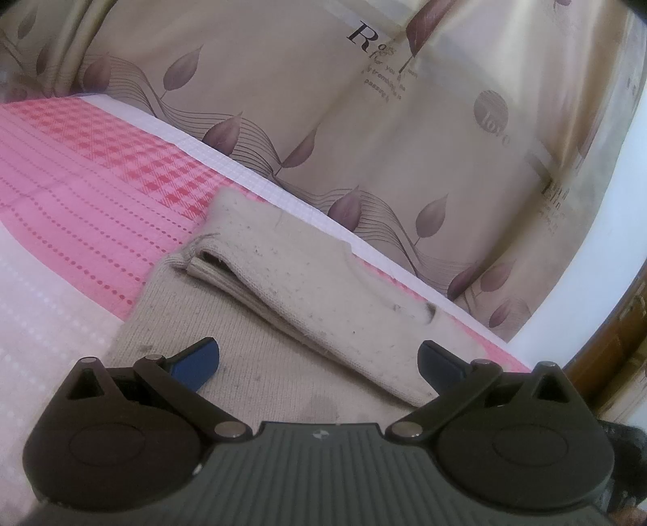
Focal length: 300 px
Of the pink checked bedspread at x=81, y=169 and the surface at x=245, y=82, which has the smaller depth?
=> the pink checked bedspread at x=81, y=169
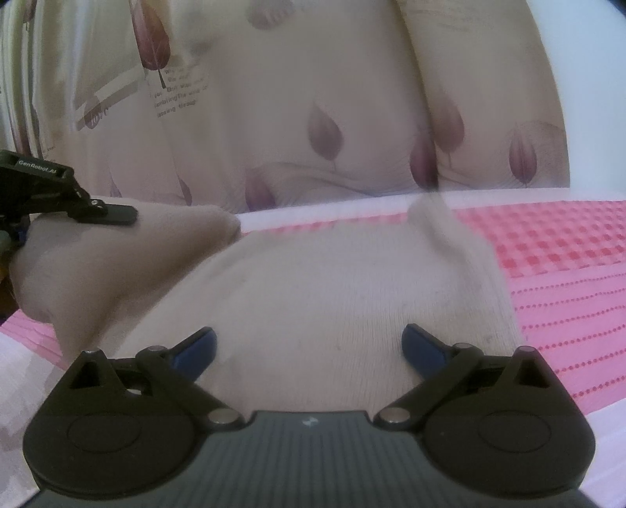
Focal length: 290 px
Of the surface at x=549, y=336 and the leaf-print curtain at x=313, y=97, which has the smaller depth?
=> the surface at x=549, y=336
